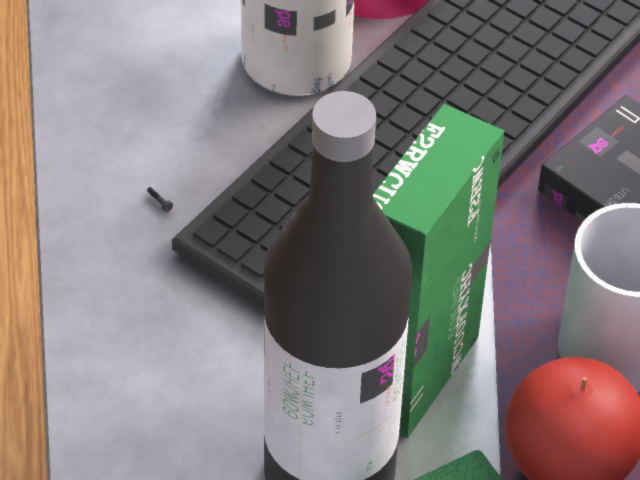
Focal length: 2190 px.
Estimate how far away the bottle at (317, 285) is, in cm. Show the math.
Real span ≈ 7.4 cm
Edges: (264, 285), (410, 285)
Apparent span = 410 - 264 = 146 px
Distance = focal length · real span / apparent span = 2190 · 7.4 / 146 = 111.0 cm
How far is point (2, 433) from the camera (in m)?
2.067
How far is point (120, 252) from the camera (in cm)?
136.4
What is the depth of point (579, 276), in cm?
124.8
